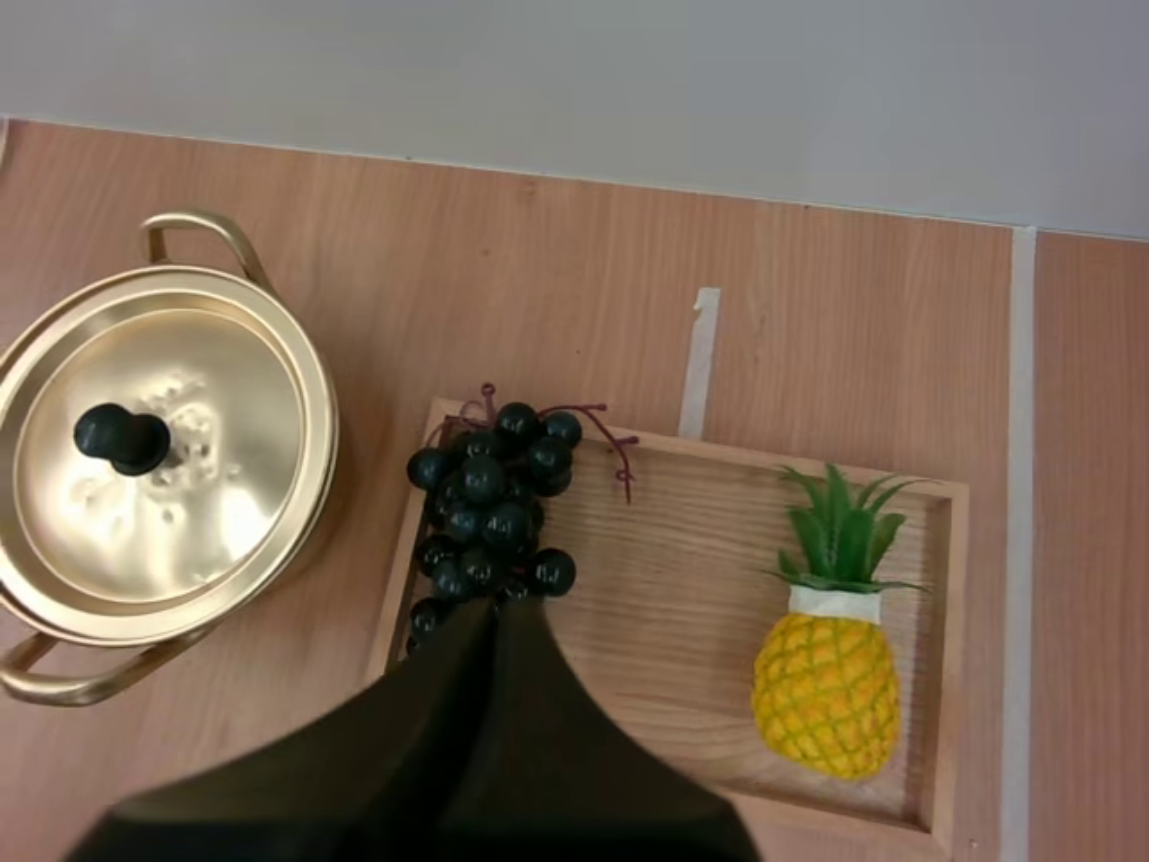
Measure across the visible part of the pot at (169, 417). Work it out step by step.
Physical size ≈ 19.8 cm
Opposite edges: (169, 212), (169, 659)
Size in pixels = 659 - 212 = 447 px
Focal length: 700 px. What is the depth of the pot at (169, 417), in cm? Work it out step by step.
Depth = focal length · physical size / size in pixels = 700 · 19.8 / 447 = 31.0 cm
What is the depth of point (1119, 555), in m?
0.33
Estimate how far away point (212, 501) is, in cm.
29.8
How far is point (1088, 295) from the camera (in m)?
0.37
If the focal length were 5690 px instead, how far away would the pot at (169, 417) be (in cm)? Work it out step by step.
Depth = focal length · physical size / size in pixels = 5690 · 19.8 / 447 = 252.0 cm
